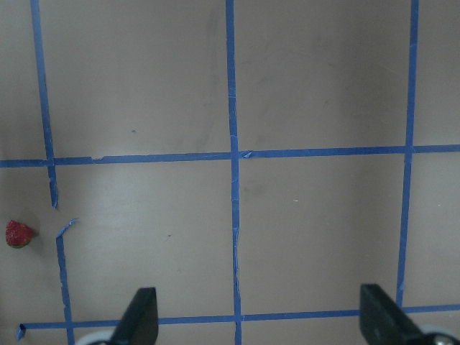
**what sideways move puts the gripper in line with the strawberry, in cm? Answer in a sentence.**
The lateral shift required before the jaws line up with the strawberry is 28.7 cm to the left.

